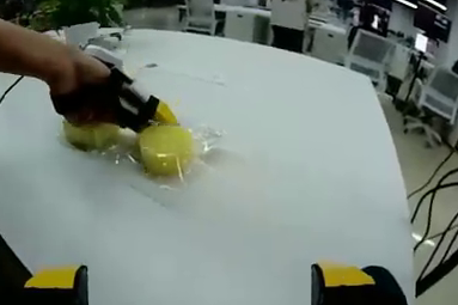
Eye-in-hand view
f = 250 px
Teleop here, how wide is the round yellow silicone block at pixel column 165, row 146 so I can set the jaws? Tell me briefly.
Something like 7.2 centimeters.
Which one's nearer, the round yellow silicone block at pixel column 165, row 146 or the potted plant at pixel column 85, row 6? Answer in a sentence.
The round yellow silicone block is nearer the lens.
